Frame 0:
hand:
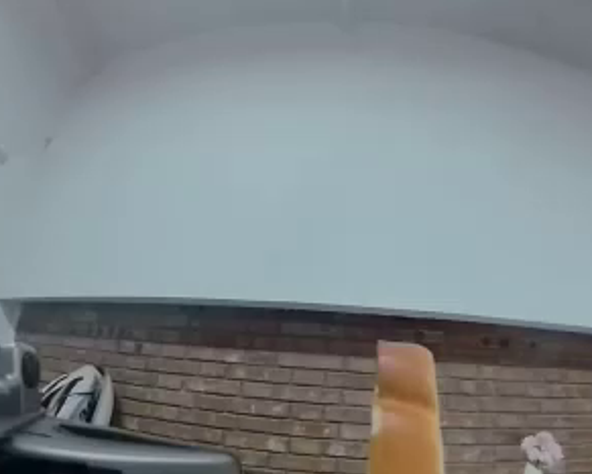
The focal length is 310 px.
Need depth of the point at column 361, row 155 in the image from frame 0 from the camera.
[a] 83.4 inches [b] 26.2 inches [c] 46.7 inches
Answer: [c] 46.7 inches
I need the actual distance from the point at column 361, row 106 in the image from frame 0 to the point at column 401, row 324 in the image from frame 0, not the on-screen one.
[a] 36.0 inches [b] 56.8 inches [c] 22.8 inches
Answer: [a] 36.0 inches
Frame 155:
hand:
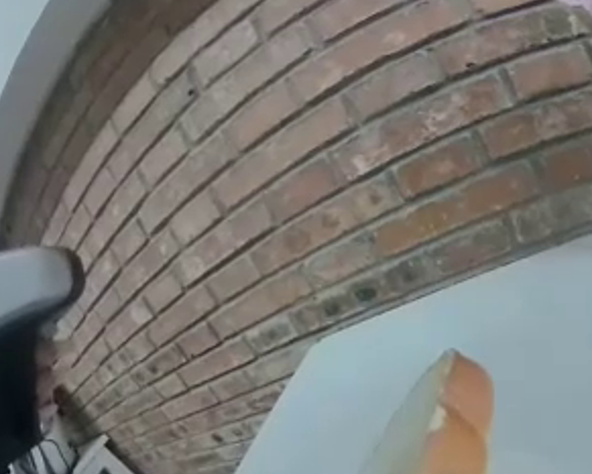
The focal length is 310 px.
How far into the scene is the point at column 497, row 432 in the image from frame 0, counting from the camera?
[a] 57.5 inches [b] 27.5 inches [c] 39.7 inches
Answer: [b] 27.5 inches
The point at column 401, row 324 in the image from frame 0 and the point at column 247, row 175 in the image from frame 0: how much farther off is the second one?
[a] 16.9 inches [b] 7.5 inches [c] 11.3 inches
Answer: [c] 11.3 inches
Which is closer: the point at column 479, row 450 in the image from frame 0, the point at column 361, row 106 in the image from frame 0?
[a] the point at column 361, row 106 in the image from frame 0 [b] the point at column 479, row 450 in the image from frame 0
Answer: [b] the point at column 479, row 450 in the image from frame 0
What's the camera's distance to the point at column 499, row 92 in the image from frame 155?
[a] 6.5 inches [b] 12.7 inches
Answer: [b] 12.7 inches
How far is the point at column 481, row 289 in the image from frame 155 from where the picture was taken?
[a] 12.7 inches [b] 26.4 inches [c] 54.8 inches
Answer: [a] 12.7 inches
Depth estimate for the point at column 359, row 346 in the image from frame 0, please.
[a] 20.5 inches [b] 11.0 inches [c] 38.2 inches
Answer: [c] 38.2 inches
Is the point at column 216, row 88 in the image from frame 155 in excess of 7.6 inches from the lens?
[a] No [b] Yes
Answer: [b] Yes
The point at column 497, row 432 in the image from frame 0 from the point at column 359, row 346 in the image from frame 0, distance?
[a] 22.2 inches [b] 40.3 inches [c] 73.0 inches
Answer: [a] 22.2 inches
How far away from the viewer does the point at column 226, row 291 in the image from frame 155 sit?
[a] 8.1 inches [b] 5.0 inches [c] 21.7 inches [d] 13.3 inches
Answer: [c] 21.7 inches
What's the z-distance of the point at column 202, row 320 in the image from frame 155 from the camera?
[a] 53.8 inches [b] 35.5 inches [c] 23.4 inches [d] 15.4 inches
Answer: [c] 23.4 inches
